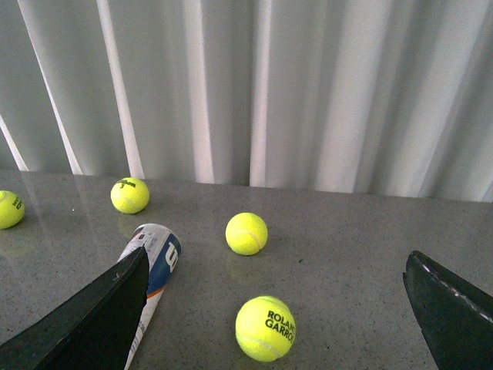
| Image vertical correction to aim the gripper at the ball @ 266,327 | down |
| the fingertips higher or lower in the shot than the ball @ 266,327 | higher |
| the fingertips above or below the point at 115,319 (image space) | above |
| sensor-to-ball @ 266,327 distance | 31.1 centimetres |
